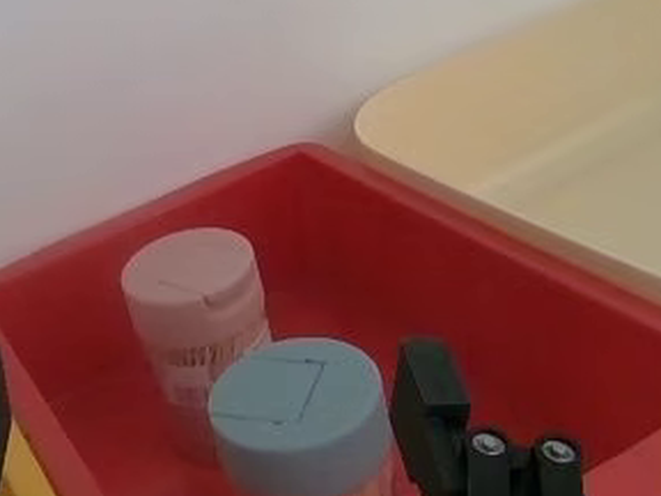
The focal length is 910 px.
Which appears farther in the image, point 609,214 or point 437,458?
point 609,214

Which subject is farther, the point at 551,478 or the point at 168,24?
the point at 168,24

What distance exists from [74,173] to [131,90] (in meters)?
0.04

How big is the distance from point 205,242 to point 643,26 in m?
0.34

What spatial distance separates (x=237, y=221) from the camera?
1.424ft

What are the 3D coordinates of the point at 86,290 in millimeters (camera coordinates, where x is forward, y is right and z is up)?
(395, -110, -19)

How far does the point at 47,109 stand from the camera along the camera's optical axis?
36.9cm

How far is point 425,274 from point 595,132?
0.727 feet

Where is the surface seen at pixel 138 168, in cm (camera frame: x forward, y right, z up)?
(40.4, -8.7, 3.6)

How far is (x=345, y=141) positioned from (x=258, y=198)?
0.206ft

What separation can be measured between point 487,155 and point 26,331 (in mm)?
267

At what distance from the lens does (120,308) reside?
408 millimetres

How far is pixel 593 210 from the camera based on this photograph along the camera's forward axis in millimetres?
514

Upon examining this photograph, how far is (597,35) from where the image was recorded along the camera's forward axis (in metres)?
0.55

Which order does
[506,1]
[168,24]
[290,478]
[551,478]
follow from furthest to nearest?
1. [506,1]
2. [168,24]
3. [290,478]
4. [551,478]

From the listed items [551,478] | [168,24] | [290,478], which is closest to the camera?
[551,478]

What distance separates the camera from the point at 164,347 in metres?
0.33

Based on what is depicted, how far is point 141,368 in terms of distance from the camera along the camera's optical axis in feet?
1.36

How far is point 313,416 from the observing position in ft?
0.82

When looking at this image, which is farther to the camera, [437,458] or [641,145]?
[641,145]

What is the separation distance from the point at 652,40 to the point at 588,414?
0.32 metres

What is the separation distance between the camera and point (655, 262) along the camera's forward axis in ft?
1.51

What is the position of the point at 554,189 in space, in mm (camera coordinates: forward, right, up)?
(533, 122, 32)
